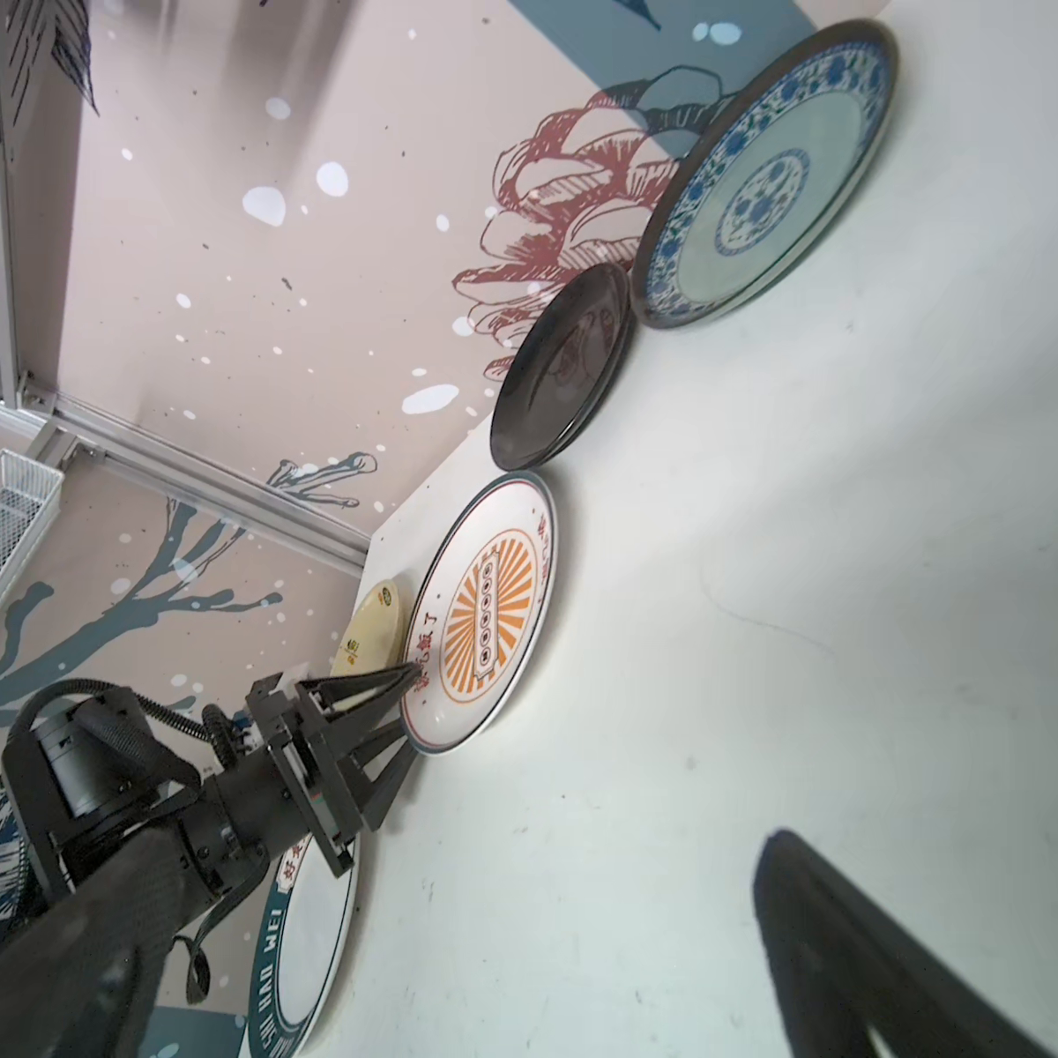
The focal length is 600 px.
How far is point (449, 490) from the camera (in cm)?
56.4
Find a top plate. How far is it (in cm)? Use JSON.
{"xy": [568, 358], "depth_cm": 42.5}
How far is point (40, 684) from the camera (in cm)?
56.7
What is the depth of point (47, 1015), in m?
0.066
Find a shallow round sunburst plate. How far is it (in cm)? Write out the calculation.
Position in the image: (485, 592)
Endpoints: (420, 750), (535, 477)
Size in pixels = √((535 − 420)² + (750 − 477)²) = 296 px
True size ≈ 18.1 cm
Distance = focal length × true size / size in pixels = 600 × 18.1 / 296 = 36.7 cm
